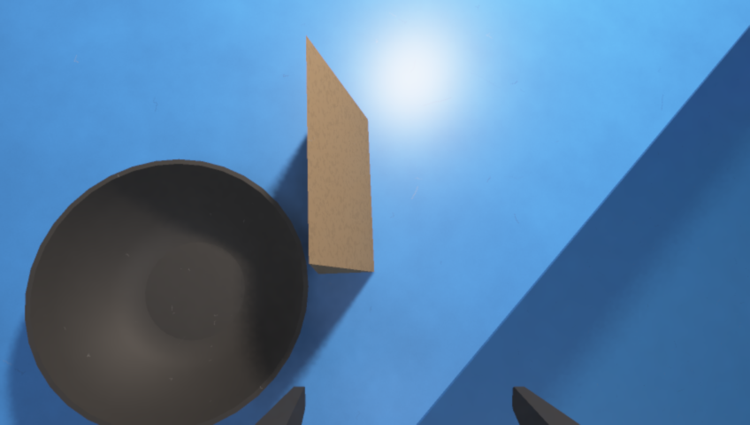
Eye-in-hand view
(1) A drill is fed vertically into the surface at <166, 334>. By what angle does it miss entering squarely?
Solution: 5 degrees
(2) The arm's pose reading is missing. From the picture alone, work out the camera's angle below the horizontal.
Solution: 78 degrees
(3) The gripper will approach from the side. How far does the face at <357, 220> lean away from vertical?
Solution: 20 degrees
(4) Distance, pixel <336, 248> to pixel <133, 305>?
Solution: 16 cm
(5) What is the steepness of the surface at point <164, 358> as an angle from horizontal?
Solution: 36 degrees
